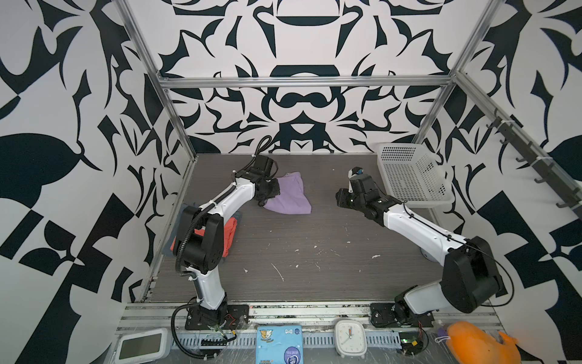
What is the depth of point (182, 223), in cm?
50.0
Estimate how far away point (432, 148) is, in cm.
109.6
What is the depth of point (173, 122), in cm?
109.4
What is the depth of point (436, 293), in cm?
53.2
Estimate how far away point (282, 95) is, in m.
1.023
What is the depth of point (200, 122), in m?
1.124
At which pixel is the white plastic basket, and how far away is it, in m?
(412, 176), 1.139 m
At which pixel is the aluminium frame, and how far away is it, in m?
(454, 80), 0.914 m
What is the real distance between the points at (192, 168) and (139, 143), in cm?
37.3
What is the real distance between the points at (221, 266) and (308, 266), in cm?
32.4
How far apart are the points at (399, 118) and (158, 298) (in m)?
1.250
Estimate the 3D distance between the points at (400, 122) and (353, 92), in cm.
30.5
